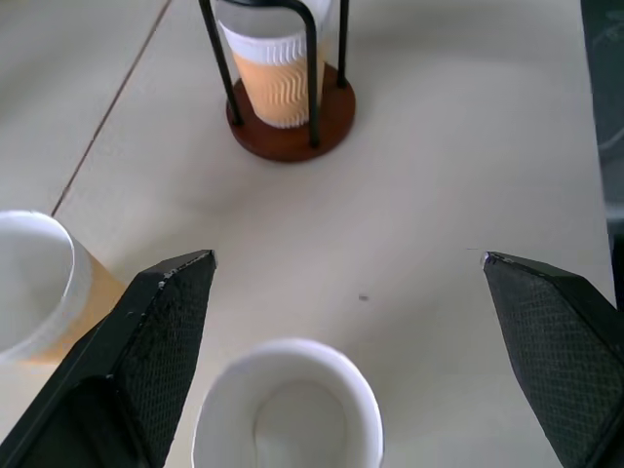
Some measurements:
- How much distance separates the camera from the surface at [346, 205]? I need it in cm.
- 27.7 cm
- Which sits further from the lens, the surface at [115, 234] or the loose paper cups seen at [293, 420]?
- The surface at [115, 234]
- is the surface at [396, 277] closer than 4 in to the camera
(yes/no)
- No
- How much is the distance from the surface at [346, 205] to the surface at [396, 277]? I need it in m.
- 0.062 m
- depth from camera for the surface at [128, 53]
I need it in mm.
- 344 mm
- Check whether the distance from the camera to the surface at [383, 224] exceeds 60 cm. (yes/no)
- No
